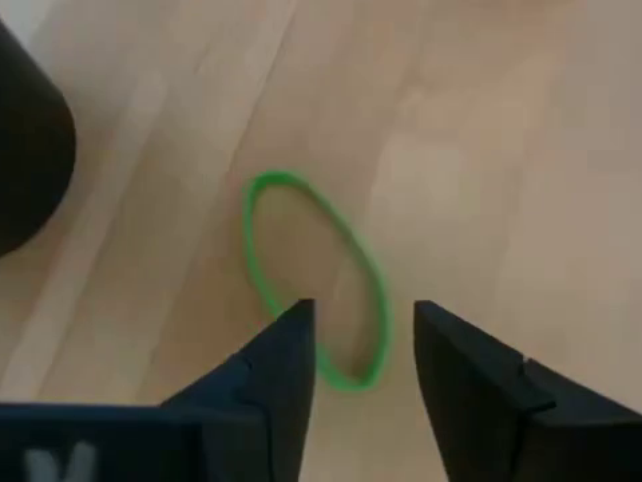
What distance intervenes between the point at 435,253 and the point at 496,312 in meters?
0.027

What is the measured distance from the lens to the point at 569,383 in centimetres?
6.6

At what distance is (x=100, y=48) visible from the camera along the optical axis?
0.165 m

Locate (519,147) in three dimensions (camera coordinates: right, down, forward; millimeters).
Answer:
(67, -31, 147)

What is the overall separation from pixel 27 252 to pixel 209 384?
5.00 inches

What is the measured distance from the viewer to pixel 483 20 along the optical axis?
0.156 m

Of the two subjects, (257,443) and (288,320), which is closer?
(257,443)

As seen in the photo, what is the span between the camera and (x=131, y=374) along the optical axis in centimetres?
14.2

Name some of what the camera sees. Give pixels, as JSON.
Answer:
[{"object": "green rubber band", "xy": [314, 279]}]

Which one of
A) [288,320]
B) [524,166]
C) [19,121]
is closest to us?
[288,320]

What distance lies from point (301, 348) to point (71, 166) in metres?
0.125

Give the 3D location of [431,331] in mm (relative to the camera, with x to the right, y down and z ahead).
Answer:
(23, 19, 91)

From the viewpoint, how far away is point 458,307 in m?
0.140

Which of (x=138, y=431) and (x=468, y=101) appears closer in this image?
(x=138, y=431)

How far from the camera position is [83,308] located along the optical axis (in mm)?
147

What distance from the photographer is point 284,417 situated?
0.066m

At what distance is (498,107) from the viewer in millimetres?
150

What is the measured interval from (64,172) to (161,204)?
3.6cm
